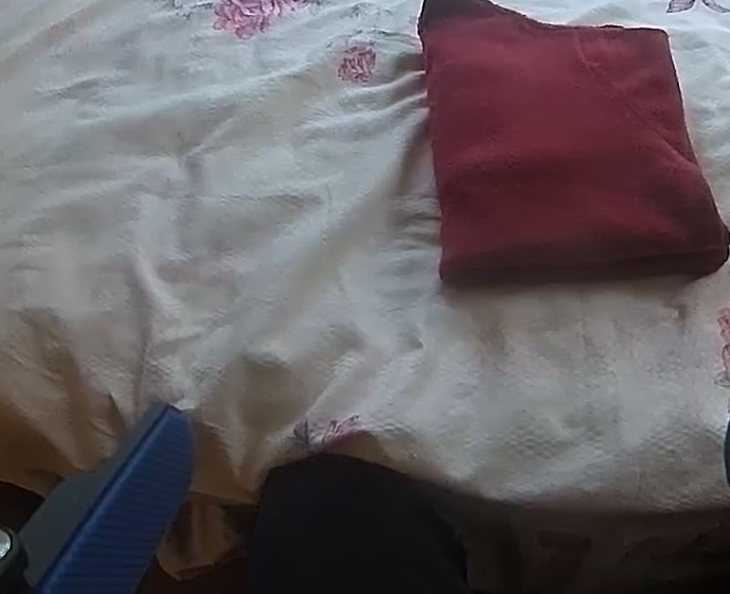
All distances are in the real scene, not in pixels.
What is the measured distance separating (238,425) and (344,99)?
1.058ft

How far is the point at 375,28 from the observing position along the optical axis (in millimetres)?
665

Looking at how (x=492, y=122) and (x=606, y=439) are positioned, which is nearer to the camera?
(x=606, y=439)

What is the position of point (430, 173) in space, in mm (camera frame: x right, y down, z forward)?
(55, -105, 546)

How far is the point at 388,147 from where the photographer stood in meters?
0.56

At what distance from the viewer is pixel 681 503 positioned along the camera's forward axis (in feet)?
1.33

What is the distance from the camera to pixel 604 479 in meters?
0.41

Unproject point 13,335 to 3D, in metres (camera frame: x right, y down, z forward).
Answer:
(-0.308, 0.039, 0.509)

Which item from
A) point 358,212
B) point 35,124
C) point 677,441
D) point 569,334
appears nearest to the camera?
point 677,441

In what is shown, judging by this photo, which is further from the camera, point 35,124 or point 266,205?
point 35,124

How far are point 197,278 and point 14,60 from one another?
45.1 cm

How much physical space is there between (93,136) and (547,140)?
0.44 metres

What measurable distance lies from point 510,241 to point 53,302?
380mm

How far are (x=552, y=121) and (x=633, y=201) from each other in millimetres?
97

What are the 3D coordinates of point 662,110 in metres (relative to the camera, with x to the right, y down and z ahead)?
(0.256, -0.160, 0.506)

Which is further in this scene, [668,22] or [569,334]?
[668,22]

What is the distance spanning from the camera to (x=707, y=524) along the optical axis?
42.1 cm

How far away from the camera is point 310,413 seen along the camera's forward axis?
1.493 ft

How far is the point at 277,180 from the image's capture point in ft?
1.83

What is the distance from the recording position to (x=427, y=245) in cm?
51.3

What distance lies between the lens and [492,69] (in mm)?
544

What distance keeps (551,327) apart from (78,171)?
0.46 meters

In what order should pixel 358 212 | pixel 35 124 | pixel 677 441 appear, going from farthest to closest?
pixel 35 124
pixel 358 212
pixel 677 441
